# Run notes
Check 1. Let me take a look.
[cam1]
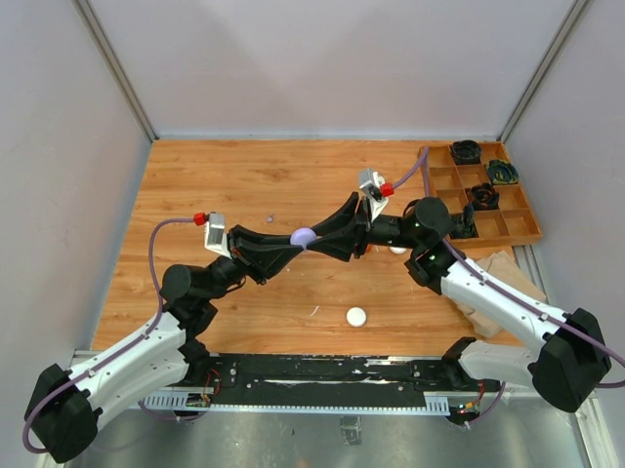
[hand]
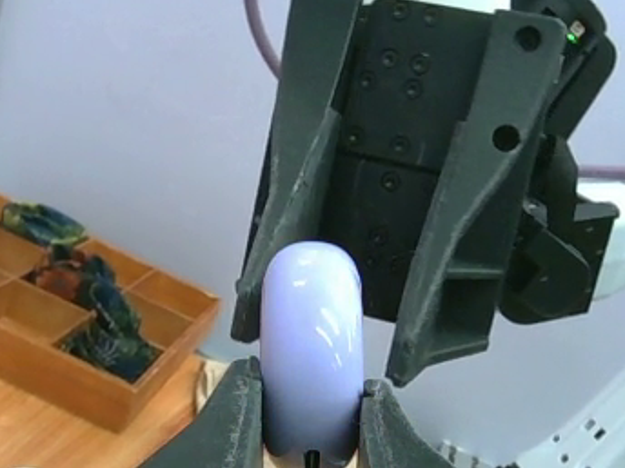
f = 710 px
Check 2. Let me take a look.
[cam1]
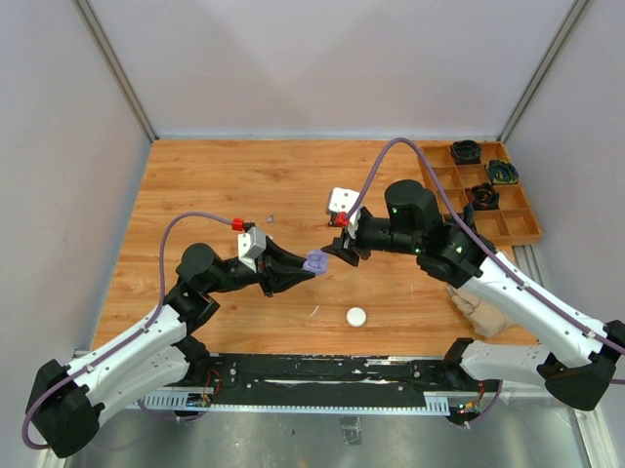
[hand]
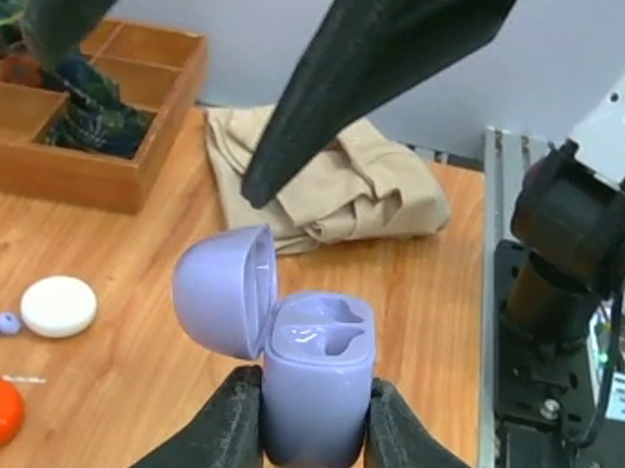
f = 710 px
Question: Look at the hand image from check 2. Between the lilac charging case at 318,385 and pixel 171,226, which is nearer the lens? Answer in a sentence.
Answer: It looks like the lilac charging case at 318,385 is nearer.

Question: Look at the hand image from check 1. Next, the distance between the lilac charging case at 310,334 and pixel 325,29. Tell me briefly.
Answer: Straight line: 5 inches.

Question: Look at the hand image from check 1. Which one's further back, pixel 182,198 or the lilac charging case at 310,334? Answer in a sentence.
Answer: I think pixel 182,198.

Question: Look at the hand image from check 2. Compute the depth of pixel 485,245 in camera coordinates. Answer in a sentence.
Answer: It's roughly 25 inches from the lens.

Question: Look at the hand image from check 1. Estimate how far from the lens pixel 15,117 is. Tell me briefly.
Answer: About 36 inches.

